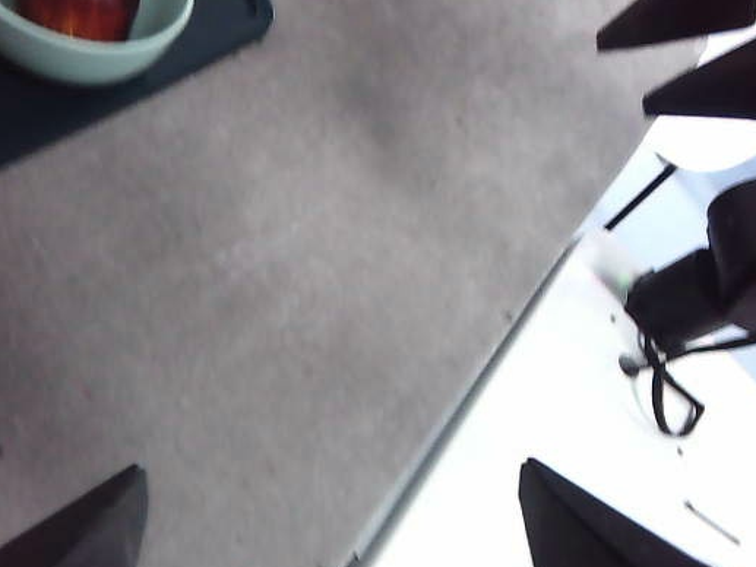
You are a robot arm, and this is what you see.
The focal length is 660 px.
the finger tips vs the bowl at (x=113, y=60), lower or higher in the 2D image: Lower
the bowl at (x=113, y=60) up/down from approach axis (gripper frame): Up: 0.076 metres
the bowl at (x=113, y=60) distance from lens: 0.320 metres
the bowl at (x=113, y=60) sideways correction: Left: 0.108 metres
